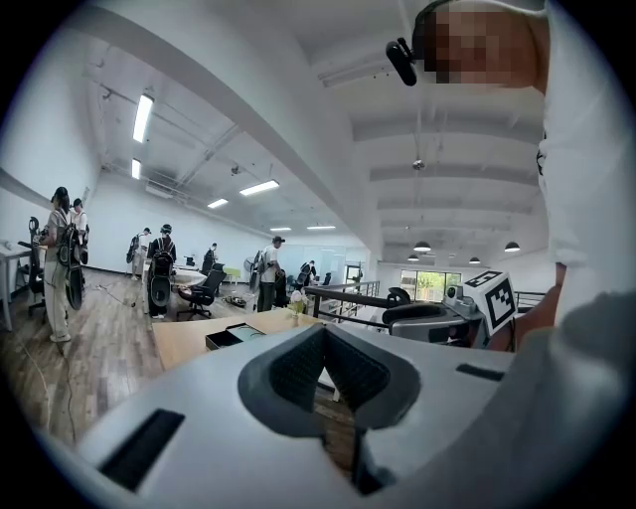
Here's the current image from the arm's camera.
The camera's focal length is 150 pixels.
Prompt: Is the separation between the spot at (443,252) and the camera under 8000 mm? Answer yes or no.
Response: Yes

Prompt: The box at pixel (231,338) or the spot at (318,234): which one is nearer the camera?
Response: The box at pixel (231,338)

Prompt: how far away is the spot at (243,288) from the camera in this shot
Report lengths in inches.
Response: 213.5 in

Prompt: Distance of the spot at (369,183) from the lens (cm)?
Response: 360.8 cm

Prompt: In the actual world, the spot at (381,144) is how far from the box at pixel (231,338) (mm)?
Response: 3535 mm

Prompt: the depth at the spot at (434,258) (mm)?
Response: 5005 mm

